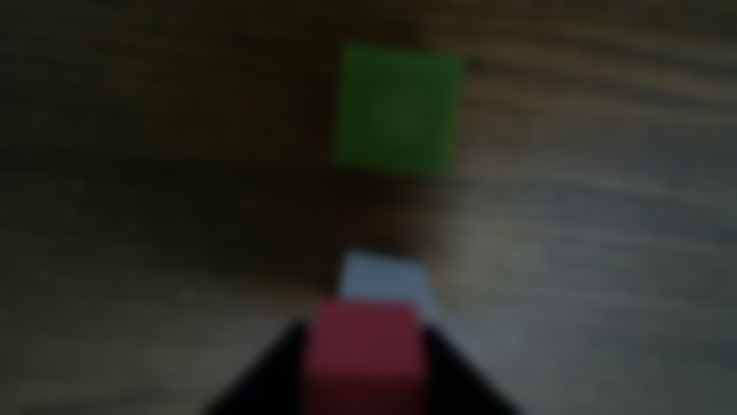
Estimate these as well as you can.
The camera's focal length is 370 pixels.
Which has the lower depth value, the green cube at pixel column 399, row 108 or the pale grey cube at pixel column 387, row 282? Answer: the green cube
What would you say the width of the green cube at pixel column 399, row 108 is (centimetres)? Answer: 2.5 cm
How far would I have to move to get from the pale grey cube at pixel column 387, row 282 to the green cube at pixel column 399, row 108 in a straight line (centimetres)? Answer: 5.3 cm
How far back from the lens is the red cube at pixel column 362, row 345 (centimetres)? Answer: 8.0 cm
